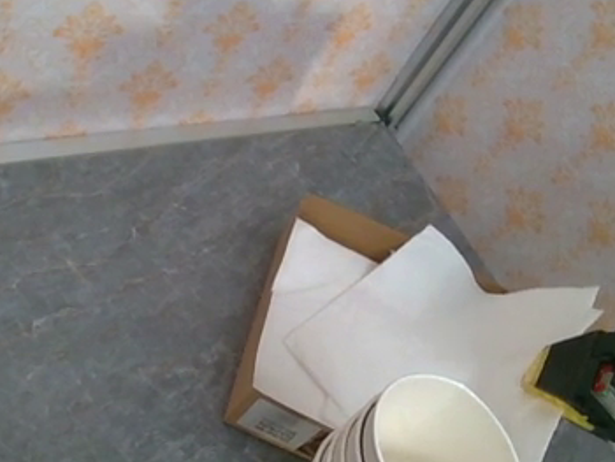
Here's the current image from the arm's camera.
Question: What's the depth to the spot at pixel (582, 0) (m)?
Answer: 0.719 meters.

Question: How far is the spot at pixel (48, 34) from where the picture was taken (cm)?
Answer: 53.6 centimeters.

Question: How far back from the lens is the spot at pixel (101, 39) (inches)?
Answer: 22.5 inches.

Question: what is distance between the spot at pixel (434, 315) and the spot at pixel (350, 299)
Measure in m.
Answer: 0.082 meters.

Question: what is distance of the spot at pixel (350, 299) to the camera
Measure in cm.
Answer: 60.8 centimeters.

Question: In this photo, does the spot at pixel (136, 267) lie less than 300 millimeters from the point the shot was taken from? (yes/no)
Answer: No.

